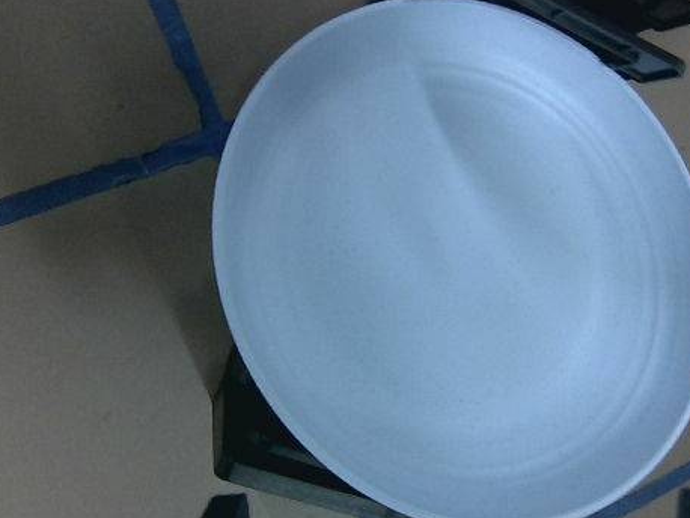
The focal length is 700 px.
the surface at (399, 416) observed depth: 0.271 m.
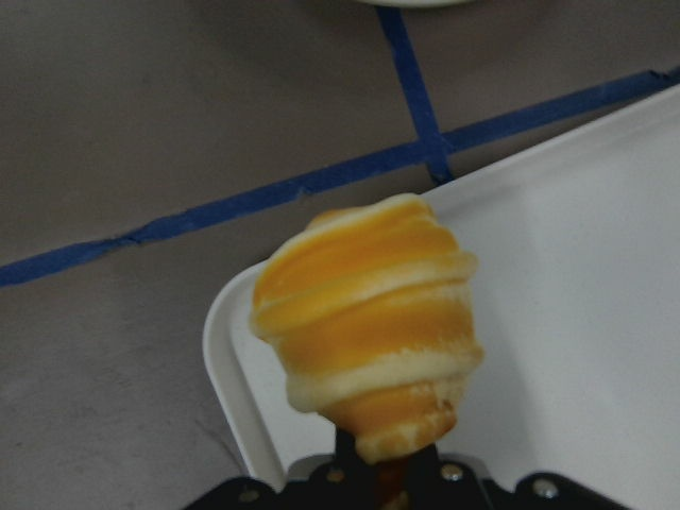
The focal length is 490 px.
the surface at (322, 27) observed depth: 0.221 m.
